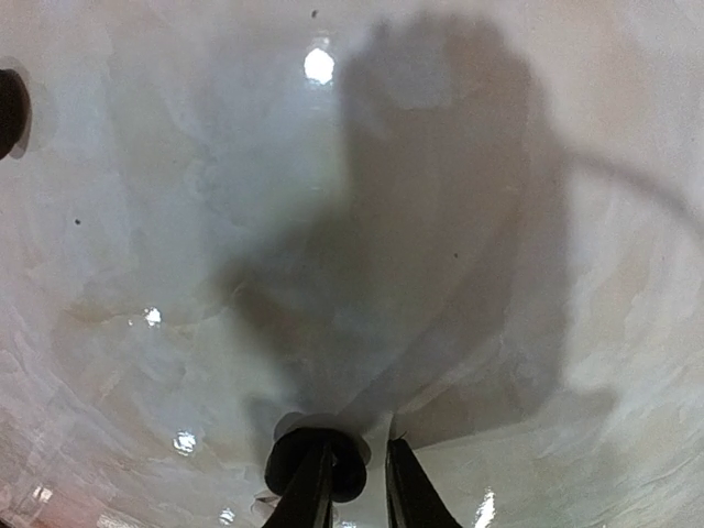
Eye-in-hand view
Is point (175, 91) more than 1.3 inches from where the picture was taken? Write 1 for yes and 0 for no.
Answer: 1
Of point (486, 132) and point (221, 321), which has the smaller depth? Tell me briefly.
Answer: It's point (486, 132).
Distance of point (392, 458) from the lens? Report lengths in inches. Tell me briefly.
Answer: Somewhere near 3.2 inches.
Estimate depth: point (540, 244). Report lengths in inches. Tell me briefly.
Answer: That's 2.8 inches.
